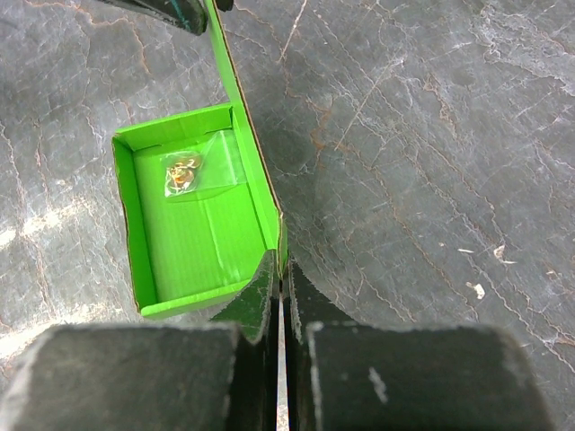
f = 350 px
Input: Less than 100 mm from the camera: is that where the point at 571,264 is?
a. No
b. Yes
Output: a
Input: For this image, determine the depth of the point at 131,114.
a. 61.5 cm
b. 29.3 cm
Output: b
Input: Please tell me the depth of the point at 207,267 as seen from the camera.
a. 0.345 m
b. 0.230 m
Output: b
